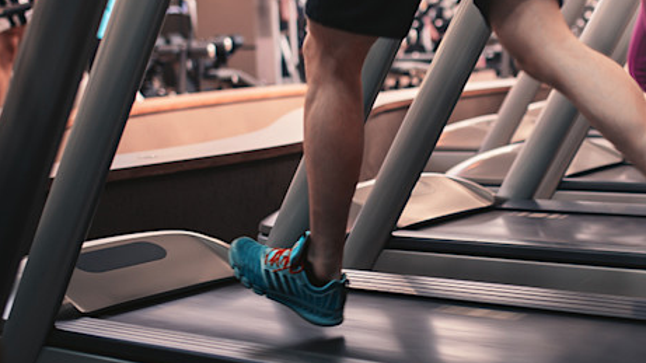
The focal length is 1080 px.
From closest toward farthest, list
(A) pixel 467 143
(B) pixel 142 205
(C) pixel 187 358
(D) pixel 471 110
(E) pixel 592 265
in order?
1. (C) pixel 187 358
2. (E) pixel 592 265
3. (B) pixel 142 205
4. (A) pixel 467 143
5. (D) pixel 471 110

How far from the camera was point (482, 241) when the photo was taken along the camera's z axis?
2475 mm

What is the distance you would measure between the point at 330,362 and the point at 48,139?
0.49 metres

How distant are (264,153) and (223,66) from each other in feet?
18.1

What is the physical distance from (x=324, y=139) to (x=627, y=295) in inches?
35.7

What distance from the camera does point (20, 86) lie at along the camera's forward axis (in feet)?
4.54

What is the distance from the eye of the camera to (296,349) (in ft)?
5.32

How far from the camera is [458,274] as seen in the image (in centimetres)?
243

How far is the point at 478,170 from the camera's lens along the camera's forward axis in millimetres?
3581

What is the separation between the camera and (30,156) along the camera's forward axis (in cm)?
138

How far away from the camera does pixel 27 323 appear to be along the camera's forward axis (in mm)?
1780

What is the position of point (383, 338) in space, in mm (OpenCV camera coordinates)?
(94, 241, 1684)

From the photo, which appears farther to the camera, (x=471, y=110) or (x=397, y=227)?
(x=471, y=110)

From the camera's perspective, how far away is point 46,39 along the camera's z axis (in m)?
1.36

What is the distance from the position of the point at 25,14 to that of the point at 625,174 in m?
2.81

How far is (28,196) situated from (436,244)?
129cm

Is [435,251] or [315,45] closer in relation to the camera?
[315,45]

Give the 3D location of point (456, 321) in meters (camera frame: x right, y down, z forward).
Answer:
(0.22, 0.23, 1.78)

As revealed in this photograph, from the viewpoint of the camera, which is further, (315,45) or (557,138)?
(557,138)

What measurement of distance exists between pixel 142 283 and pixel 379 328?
52 centimetres

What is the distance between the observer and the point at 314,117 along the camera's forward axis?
1595 millimetres

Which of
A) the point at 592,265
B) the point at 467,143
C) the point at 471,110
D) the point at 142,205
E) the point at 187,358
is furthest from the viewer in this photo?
the point at 471,110

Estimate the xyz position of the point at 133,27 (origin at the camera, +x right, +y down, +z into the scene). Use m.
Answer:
(-0.29, -0.24, 1.67)
